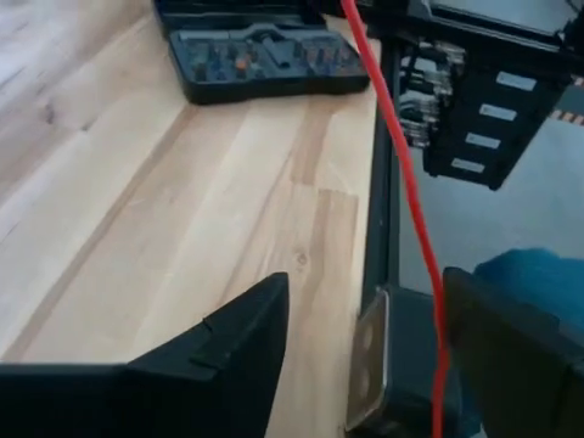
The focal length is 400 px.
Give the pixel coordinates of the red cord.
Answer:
[410,183]

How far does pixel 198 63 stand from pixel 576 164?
1.897 metres

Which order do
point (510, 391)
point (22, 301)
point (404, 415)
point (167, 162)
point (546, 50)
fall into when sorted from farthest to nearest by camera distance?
point (546, 50) > point (167, 162) > point (22, 301) > point (404, 415) > point (510, 391)

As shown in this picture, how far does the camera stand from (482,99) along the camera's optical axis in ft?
1.559

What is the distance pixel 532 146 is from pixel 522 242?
680 millimetres

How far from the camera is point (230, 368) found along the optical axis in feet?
0.205

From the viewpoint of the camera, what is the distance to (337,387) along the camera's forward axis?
16.6 cm

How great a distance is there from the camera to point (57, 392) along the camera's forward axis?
0.118 ft

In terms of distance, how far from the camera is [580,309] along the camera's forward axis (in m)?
0.328

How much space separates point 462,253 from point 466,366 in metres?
1.229

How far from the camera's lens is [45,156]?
0.245m

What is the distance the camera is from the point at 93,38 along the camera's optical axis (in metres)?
0.349

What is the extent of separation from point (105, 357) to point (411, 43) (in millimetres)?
419

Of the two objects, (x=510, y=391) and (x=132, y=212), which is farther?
(x=132, y=212)

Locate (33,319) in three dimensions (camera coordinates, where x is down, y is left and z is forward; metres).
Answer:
(0.043, 0.109, 0.176)

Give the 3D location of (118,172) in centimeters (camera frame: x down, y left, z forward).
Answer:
(-2.8, 10.2, 24.3)

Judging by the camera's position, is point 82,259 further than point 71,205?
No

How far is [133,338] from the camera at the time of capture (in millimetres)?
174
